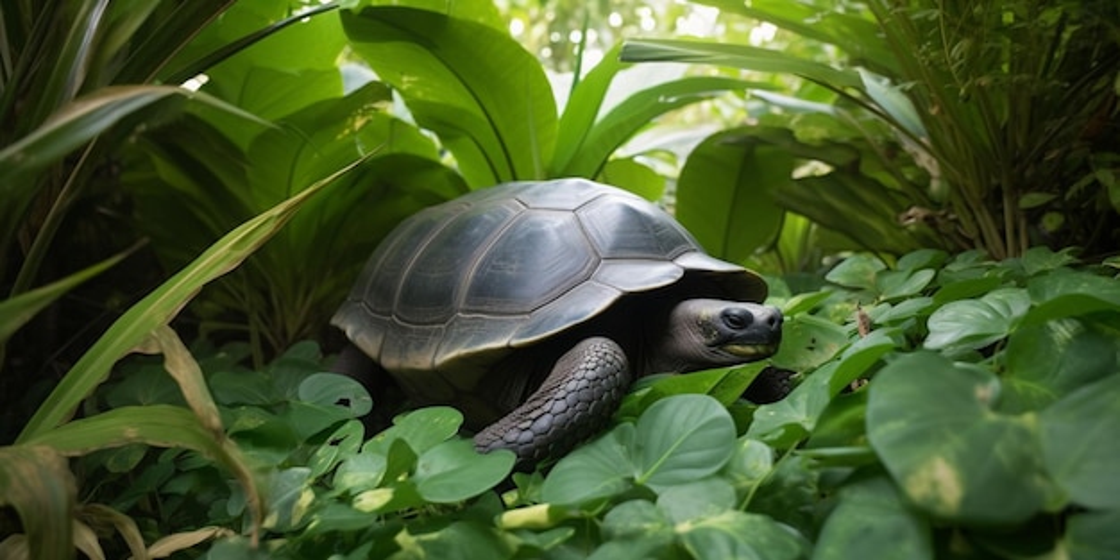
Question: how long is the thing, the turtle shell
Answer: about 0.59 m

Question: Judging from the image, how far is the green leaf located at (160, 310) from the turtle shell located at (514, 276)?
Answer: about 0.52 m

